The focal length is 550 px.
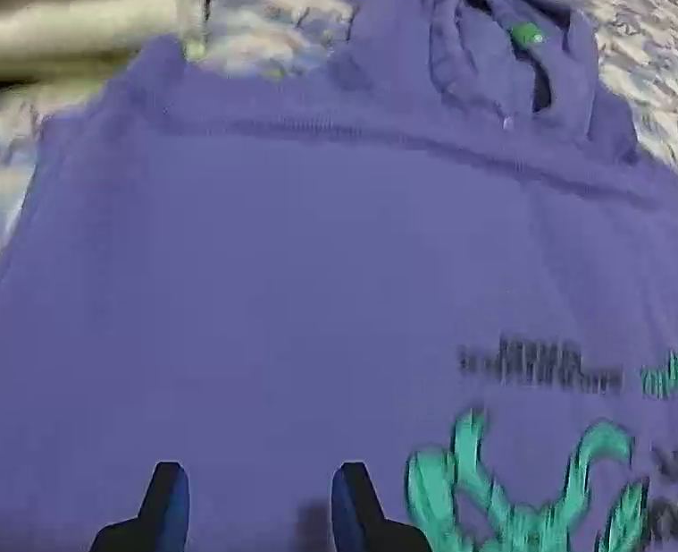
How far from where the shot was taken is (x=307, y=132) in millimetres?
247

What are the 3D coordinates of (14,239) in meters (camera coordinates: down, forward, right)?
(-0.016, 0.174, -0.116)

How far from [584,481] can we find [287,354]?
0.107 meters

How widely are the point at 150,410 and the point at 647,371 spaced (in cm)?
18.3

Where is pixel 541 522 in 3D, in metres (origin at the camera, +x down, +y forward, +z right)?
(0.072, 0.149, 0.065)

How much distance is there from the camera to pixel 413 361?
174mm

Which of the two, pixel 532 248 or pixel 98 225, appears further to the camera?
pixel 532 248

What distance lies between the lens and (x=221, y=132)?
242 millimetres

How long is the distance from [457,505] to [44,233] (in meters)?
0.167

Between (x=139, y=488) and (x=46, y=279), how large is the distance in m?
0.081

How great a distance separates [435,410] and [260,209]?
102 millimetres

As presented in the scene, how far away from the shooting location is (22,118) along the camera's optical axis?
273 millimetres

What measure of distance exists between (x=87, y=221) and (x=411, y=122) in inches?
6.31

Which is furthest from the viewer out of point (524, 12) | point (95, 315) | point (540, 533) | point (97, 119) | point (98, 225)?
point (524, 12)

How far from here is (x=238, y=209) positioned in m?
0.212

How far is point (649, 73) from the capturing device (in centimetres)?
50.7

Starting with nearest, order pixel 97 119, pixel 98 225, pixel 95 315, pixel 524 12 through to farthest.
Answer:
pixel 95 315 → pixel 98 225 → pixel 97 119 → pixel 524 12

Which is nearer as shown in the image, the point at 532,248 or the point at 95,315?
the point at 95,315

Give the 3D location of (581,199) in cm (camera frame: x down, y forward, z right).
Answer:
(-4.2, 26.4, 12.6)

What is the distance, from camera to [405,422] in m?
0.161

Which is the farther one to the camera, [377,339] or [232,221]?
[232,221]

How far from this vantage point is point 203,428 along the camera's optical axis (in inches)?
5.92

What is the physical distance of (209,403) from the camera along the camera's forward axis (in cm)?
15.6
